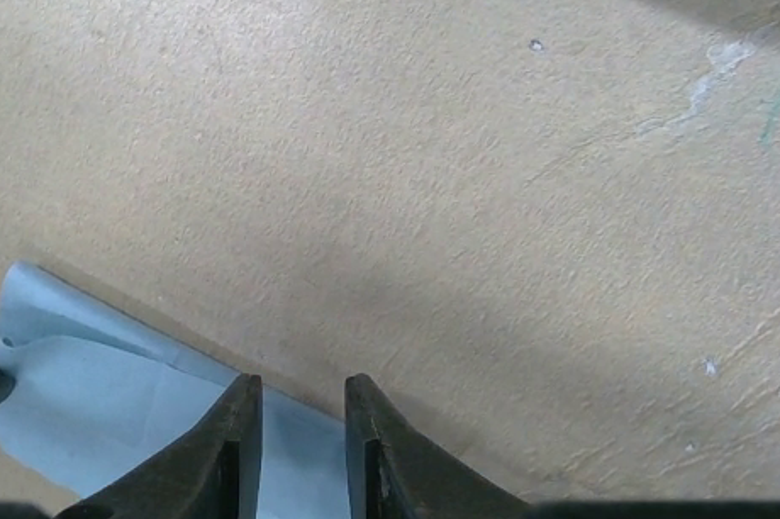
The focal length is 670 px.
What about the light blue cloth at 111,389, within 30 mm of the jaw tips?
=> No.
